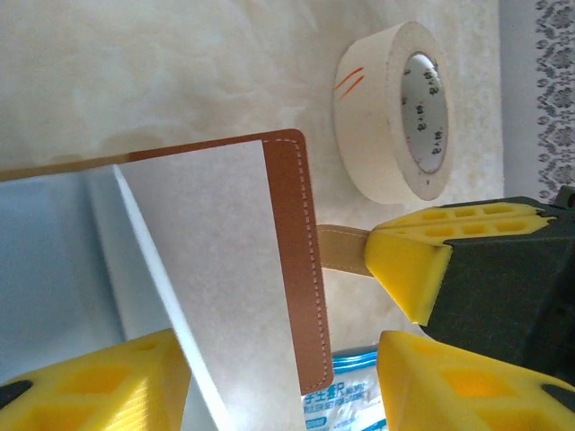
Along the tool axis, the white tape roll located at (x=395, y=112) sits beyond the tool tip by 14 cm.
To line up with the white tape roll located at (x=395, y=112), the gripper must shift right.
